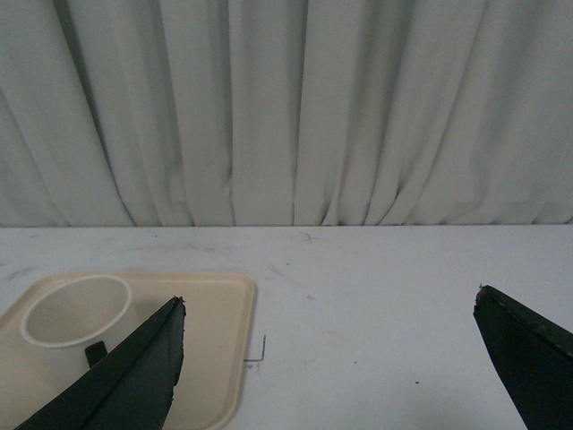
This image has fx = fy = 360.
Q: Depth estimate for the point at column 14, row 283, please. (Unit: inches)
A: 20.4 inches.
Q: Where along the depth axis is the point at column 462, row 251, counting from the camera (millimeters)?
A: 570 millimeters.
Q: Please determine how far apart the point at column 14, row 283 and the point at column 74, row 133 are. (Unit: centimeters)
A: 23.7 centimeters.
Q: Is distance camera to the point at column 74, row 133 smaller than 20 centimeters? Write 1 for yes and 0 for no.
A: 0
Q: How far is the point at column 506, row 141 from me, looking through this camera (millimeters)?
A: 528 millimeters.
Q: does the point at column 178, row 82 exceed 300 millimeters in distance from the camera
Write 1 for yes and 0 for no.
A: 1
